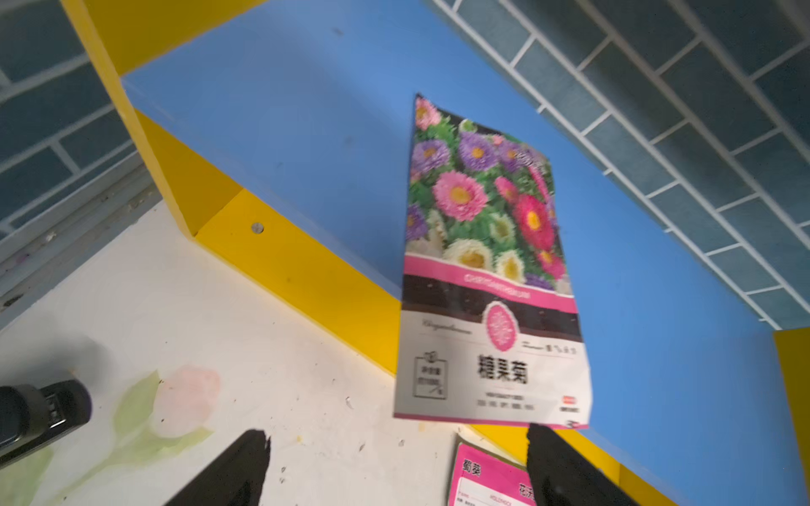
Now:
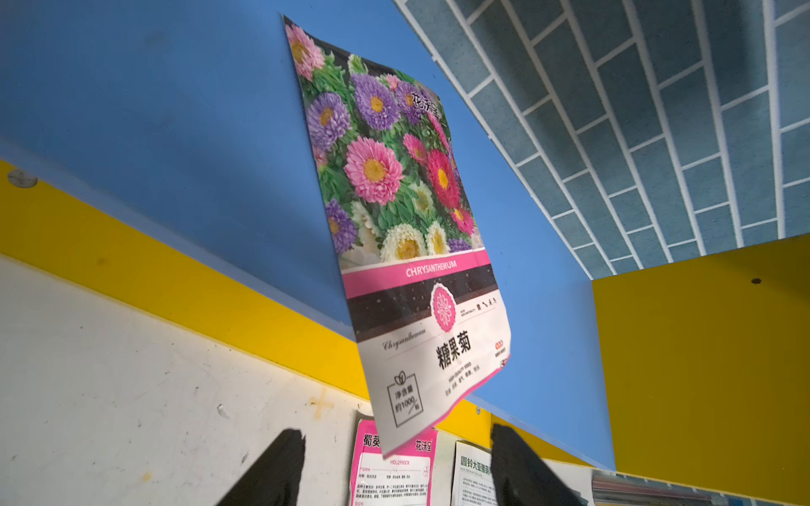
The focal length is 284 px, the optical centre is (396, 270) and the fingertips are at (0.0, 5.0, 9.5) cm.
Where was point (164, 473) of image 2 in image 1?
[308, 440]
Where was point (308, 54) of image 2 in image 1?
[428, 115]
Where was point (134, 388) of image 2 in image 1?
[297, 371]
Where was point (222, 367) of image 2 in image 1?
[352, 368]
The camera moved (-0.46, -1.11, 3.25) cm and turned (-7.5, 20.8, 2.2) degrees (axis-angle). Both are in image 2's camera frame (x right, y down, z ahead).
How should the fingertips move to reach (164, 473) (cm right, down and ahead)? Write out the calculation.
In image 1: (308, 440)
Lens distortion: small
Corrected for the turn = (308, 440) rotated by (7.5, -20.8, -2.2) degrees = (194, 425)
Parallax in y = 425 − 473 = -48 px
Pixels from centre = 425 − 270 = 155 px
Depth = (focal length × move down − pixels from centre × move ahead) / parallax = (284 × (-1.11) − 155 × 3.25) / (-48) = (-315.24 − 503.75) / (-48) = -818.99 / (-48) = 17.1 cm
Right of the camera ≈ -14.0 cm
Down from the camera ≈ 11.5 cm
From the fingertips = (right, down, depth) − fingertips = (-14.0, 11.5, 17.1) − (0.0, 5.0, 9.5) = (-14.0, 6.5, 7.6) cm
Is that point where the fingertips would close? no
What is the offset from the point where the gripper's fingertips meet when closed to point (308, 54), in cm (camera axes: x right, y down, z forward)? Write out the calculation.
In image 1: (428, 115)
Lens distortion: small
Corrected for the turn = (428, 115) rotated by (7.5, -20.8, -2.2) degrees = (314, 57)
Parallax in x = 314 − 308 = 6 px, too small to triangulate
Depth ≈ 12.6 cm
Right of the camera ≈ -3.9 cm
Down from the camera ≈ -9.0 cm
From the fingertips = (right, down, depth) − fingertips = (-3.9, -9.0, 12.6) − (0.0, 5.0, 9.5) = (-3.9, -14.0, 3.1) cm
Is that point where the fingertips would close? no
